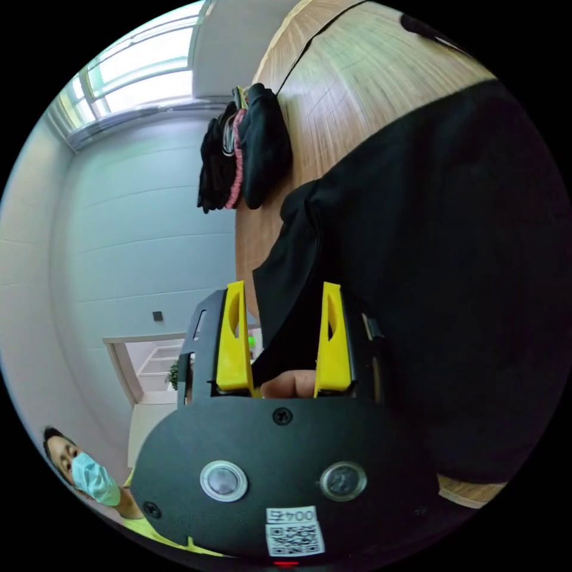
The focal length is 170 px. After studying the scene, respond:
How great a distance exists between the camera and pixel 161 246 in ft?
4.413

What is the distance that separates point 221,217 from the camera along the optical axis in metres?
1.549

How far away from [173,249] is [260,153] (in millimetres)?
1557

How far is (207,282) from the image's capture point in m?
1.563

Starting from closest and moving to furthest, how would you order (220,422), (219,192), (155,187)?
(220,422) < (219,192) < (155,187)

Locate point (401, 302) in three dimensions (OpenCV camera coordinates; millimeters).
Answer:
(81, 9, 101)

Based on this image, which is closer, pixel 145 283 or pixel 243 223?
pixel 243 223

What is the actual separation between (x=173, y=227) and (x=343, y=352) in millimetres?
1868

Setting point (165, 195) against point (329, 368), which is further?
point (165, 195)

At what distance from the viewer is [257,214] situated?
1.797ft

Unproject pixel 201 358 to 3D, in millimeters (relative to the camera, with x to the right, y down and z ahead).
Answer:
(-40, 32, 67)

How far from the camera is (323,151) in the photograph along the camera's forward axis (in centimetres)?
18.7

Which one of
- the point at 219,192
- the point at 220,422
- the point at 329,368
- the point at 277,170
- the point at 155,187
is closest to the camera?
the point at 220,422

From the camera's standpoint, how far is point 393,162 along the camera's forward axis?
0.088 metres

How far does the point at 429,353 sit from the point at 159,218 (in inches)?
78.85

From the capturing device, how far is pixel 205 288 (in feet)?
5.129

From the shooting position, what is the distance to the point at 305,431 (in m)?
0.040

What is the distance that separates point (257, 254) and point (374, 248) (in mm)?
509

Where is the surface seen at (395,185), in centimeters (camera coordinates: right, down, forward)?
(7.9, -7.7, 9.2)

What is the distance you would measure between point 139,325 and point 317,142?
79.30 inches

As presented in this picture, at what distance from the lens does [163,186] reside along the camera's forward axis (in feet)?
4.141

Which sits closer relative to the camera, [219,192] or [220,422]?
[220,422]

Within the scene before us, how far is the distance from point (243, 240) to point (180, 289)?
108.4 cm
